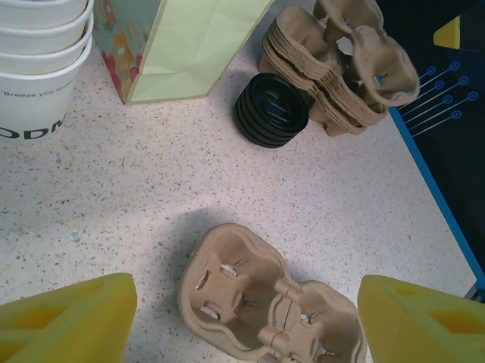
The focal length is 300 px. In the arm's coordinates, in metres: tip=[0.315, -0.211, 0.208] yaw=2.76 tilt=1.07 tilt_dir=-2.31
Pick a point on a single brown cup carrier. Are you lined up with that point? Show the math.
Single brown cup carrier: pixel (261, 306)
Spot straight below the gripper: (119, 316)
Gap right in the image: about 0.121 m
Gap up in the image: about 0.013 m
Image right, in the arm's axes = (cos(yaw), sin(yaw)) = (cos(2.76), sin(2.76)) = (-0.928, 0.372)
Image up, in the arm's axes = (-sin(yaw), cos(yaw)) = (-0.372, -0.928)
Move = gap right * image right + gap up * image up = 0.121 * (-0.928, 0.372) + 0.013 * (-0.372, -0.928) = (-0.117, 0.033) m
New position = tip + move = (0.315, -0.211) + (-0.117, 0.033) = (0.198, -0.178) m
Length of the move = sqrt((-0.117)^2 + 0.033^2) = 0.122 m
Lined up (within 0.02 m)? 0.122 >= 0.02, so no
